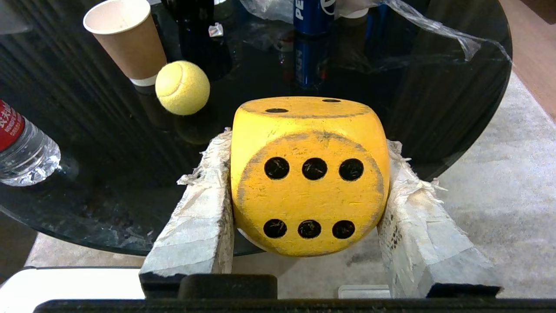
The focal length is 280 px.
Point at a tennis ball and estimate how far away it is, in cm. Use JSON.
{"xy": [182, 85], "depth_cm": 32.5}
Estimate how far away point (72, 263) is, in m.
0.72
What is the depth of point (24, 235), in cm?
75.6
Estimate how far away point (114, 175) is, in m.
0.33
